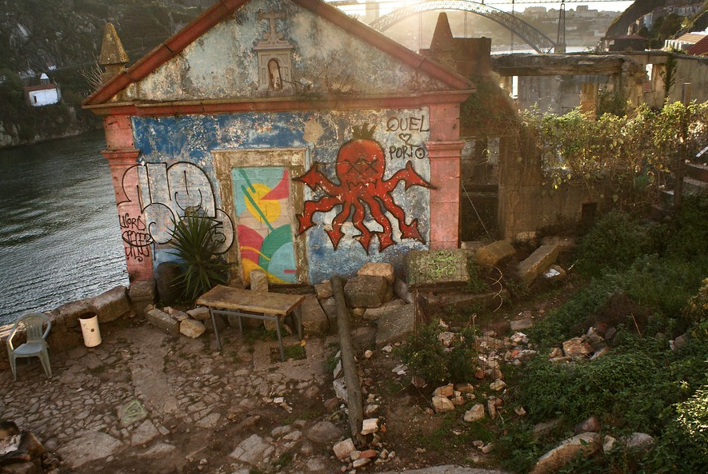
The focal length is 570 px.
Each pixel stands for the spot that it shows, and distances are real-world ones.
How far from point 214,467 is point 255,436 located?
2.01 feet

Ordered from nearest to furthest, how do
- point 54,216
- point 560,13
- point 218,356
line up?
1. point 218,356
2. point 54,216
3. point 560,13

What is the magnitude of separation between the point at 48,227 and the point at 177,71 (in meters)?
22.1

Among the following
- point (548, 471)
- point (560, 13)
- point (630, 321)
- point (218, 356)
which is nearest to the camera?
point (548, 471)

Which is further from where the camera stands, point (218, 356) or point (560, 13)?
point (560, 13)

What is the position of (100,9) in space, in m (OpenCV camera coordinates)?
(-34.24, -30.67, 75.84)

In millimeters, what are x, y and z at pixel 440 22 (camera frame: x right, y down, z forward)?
(1605, -3994, 10666)

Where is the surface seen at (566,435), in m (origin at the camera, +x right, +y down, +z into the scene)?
(1.96, 1.84, 5.32)

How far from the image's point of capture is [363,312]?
29.6 ft

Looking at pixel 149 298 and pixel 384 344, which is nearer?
pixel 384 344

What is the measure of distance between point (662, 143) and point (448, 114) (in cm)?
395

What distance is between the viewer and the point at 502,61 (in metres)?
13.9

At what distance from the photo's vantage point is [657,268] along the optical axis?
8.29 m

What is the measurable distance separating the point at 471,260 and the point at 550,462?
4.67 m

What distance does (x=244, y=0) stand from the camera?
8.76 meters

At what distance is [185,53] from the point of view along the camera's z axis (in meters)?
9.02

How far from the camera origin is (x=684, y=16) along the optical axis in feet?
110

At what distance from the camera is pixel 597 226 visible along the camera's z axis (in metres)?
9.88

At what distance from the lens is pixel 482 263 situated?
9554 mm

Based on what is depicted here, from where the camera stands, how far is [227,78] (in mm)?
9084

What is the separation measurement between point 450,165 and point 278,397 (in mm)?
4580

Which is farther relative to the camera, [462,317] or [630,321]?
[462,317]

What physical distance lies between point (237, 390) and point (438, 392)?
2.69 meters
